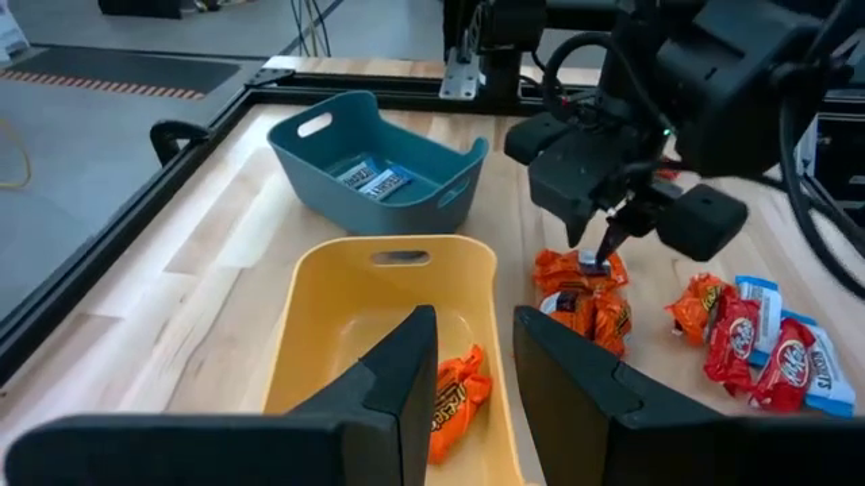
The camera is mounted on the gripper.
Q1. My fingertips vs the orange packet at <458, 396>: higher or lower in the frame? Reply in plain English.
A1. The fingertips are higher in the frame.

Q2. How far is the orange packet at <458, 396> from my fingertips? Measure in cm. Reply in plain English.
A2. It measures 20.5 cm.

